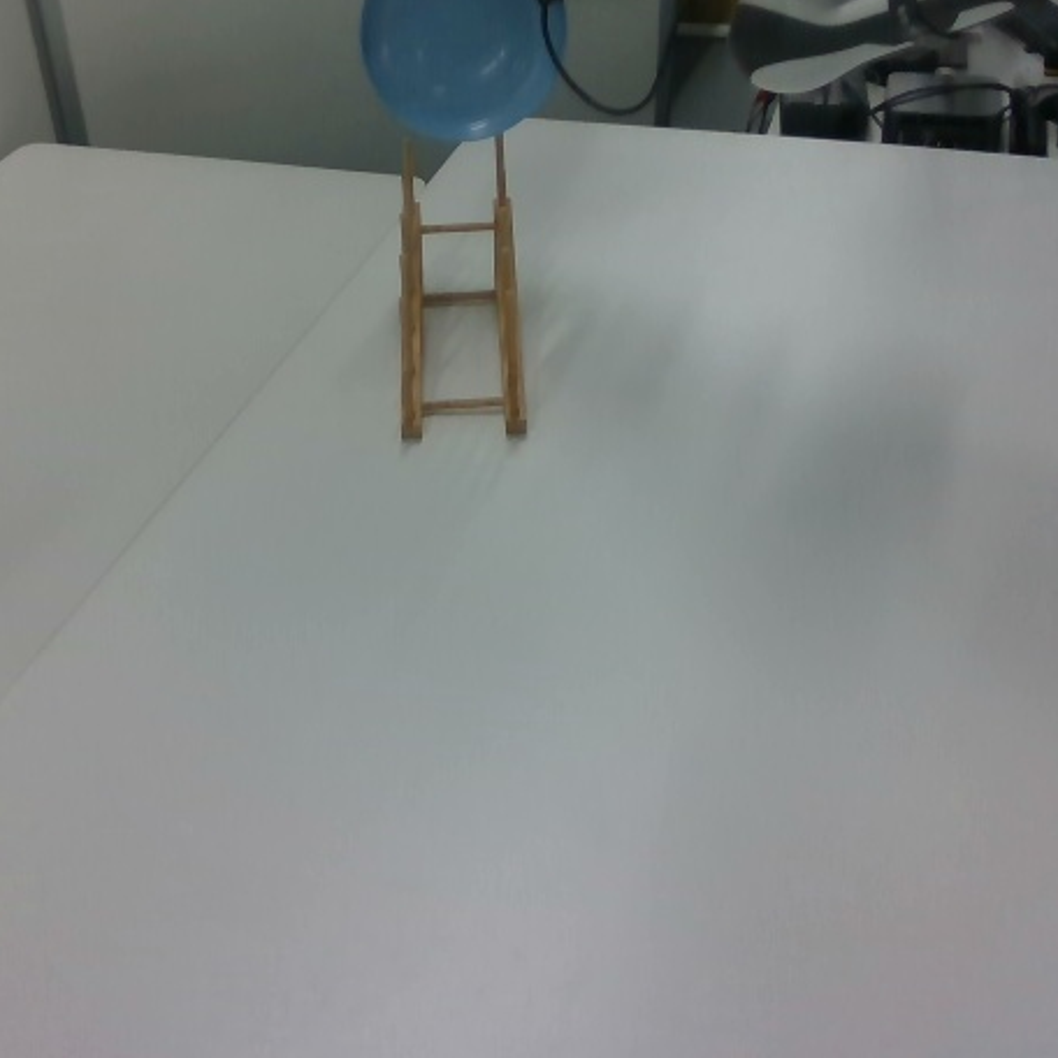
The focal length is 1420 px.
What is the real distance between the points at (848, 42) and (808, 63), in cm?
3.6
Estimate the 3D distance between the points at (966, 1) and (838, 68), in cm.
12.0
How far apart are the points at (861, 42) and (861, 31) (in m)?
0.012
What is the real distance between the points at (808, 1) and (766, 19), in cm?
3.3
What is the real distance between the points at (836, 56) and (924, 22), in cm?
7.5
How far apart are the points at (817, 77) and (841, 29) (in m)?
0.053
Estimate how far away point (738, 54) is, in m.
1.122
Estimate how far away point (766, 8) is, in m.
1.090
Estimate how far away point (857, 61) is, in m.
1.088
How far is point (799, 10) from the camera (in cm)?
107.8
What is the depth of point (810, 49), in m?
1.079
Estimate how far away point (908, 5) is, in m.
1.017
